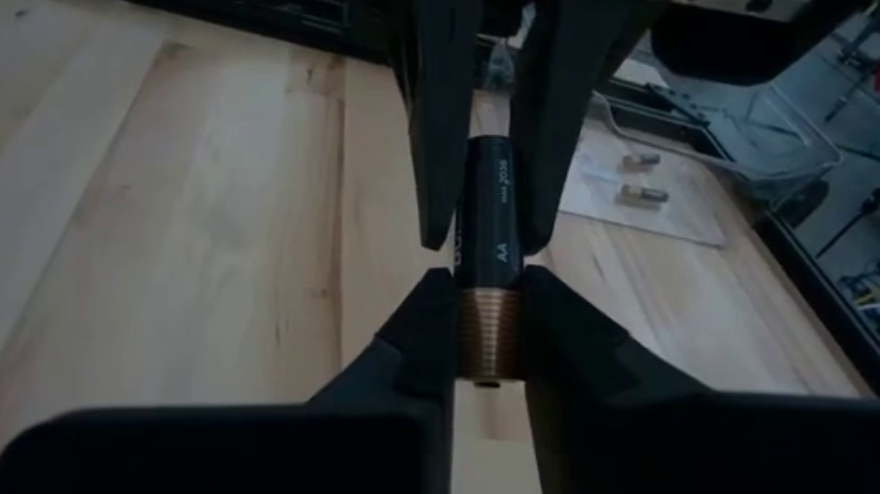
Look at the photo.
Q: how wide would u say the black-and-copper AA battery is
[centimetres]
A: 1.2cm
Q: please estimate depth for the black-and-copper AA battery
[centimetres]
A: 10.1cm
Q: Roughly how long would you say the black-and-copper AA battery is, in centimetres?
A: 5.0cm
